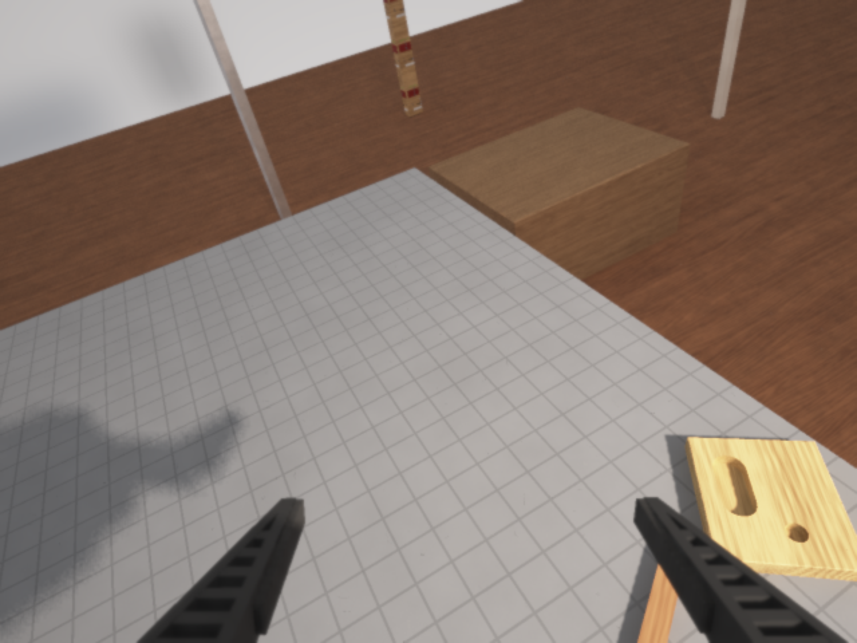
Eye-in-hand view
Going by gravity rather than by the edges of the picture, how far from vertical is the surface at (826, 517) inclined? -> 90 deg
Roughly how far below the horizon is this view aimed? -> 40 deg
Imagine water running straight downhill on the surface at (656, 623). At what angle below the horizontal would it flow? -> 0 deg
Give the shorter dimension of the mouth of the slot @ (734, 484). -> 0.02 m
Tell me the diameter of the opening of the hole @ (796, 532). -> 0.01 m
